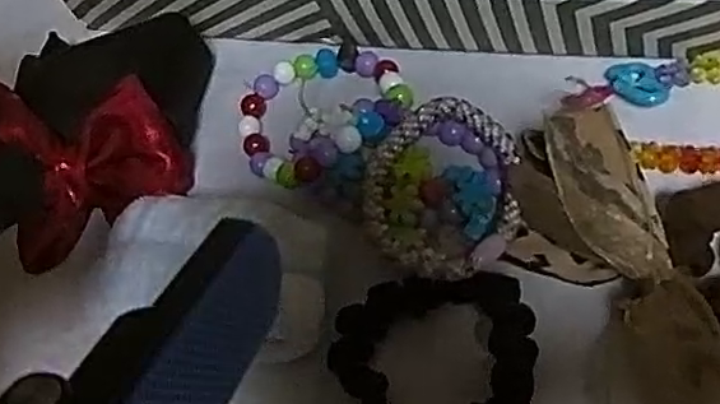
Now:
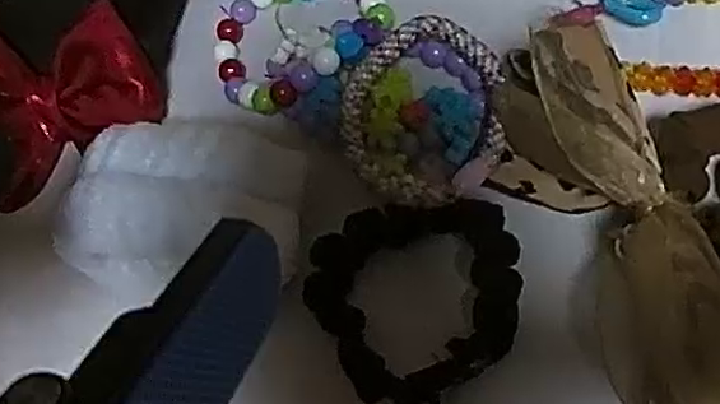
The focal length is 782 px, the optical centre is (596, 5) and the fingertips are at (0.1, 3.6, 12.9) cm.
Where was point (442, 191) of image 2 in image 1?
[461, 265]
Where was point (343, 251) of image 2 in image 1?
[366, 320]
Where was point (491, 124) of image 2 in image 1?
[507, 201]
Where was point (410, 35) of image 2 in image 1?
[429, 115]
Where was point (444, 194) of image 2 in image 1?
[462, 267]
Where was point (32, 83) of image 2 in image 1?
[59, 151]
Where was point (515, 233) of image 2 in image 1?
[531, 305]
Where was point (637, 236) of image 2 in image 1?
[645, 307]
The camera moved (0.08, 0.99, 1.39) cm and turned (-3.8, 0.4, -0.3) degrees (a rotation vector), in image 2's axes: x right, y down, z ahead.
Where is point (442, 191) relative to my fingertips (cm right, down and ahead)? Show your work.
Same point in image 1: (461, 265)
Lens distortion: too large to triangulate
Estimated depth ≈ 21.4 cm
Right of the camera ≈ -4.3 cm
Down from the camera ≈ 5.3 cm
Offset = (right, down, depth) - fingertips = (-4.3, 5.3, 21.4) - (0.1, 3.6, 12.9) = (-4.4, 1.7, 8.5) cm
Would the fingertips close on that exact spot? no
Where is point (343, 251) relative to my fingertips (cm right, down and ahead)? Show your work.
Same point in image 1: (366, 320)
Lens distortion: too large to triangulate
Estimated depth ≈ 21.2 cm
Right of the camera ≈ -7.4 cm
Down from the camera ≈ 7.2 cm
Offset = (right, down, depth) - fingertips = (-7.4, 7.2, 21.2) - (0.1, 3.6, 12.9) = (-7.5, 3.6, 8.3) cm
Would the fingertips close on that exact spot? no
